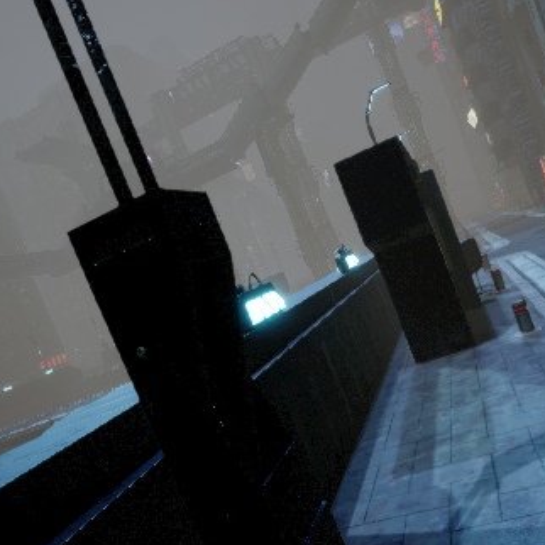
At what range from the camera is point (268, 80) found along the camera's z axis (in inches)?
2306

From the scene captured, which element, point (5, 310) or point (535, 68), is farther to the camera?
point (5, 310)

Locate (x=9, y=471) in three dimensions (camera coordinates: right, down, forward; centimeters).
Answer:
(-139, 107, 287)

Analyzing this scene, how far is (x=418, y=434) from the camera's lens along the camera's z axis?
6.46m

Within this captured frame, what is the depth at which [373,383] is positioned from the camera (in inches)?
354

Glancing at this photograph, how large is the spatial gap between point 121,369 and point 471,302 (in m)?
55.6

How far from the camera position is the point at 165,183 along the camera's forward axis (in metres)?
63.4

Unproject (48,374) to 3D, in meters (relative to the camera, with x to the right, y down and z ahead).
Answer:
(-24.19, 11.40, 59.36)

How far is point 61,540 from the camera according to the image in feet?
8.33

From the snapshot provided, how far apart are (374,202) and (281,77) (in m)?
52.5

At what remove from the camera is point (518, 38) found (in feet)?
128

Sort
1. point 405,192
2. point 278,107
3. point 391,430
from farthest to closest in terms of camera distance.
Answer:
1. point 278,107
2. point 405,192
3. point 391,430

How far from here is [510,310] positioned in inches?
438

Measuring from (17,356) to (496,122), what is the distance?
59.4 metres

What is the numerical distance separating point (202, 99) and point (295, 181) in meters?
24.1

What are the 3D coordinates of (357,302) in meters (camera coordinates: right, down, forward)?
(1.65, 0.60, 10.18)

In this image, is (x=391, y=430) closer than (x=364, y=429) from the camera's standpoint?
Yes

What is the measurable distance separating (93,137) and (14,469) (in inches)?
70.0

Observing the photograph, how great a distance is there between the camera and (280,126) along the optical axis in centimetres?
6347

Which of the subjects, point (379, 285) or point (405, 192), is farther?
point (379, 285)

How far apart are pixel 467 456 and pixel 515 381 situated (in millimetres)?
2022

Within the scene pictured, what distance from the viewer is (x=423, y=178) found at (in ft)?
41.3

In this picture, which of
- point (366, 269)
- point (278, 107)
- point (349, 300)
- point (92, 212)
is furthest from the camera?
point (92, 212)
